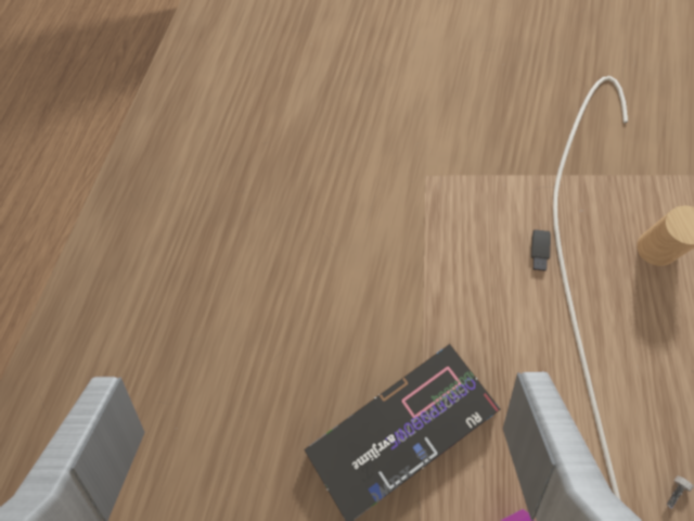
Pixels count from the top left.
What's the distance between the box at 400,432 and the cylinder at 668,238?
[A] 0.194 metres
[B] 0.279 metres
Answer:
B
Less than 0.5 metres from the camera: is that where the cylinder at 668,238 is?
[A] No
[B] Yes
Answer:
B
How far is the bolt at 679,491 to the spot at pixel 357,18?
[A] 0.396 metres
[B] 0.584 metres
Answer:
B
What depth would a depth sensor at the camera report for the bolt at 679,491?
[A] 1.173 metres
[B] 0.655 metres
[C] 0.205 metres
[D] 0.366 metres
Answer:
D
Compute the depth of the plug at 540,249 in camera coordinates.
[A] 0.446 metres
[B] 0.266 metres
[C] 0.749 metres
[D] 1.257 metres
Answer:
A
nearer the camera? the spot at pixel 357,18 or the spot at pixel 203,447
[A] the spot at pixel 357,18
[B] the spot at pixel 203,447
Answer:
B
